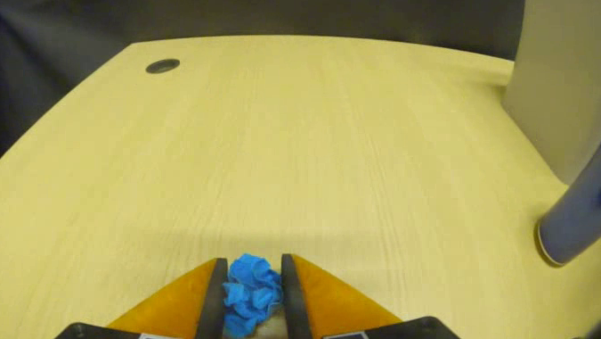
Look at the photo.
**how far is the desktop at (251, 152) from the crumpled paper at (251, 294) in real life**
Estimated: 155 millimeters.

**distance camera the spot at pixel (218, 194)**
Looks like 214 millimeters.

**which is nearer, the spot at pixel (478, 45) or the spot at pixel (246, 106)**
The spot at pixel (246, 106) is the nearer one.

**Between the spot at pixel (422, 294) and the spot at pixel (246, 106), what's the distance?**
It's about 268 millimeters.

